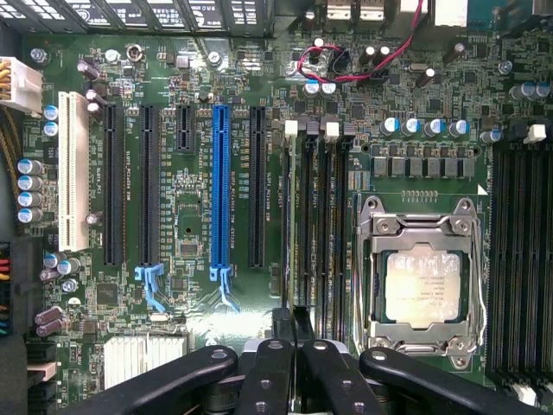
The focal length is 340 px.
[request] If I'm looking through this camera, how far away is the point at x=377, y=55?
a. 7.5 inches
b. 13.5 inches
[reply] a.
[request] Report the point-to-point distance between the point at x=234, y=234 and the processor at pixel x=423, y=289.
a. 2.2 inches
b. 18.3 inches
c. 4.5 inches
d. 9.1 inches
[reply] c.
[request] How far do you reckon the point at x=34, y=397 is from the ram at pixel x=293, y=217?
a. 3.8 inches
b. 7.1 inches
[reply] b.
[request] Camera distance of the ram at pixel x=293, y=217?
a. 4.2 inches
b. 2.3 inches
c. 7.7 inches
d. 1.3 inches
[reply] c.
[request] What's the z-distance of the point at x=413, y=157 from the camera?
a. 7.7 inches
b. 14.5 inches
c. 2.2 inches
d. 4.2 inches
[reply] a.
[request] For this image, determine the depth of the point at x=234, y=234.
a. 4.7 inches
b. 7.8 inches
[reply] b.
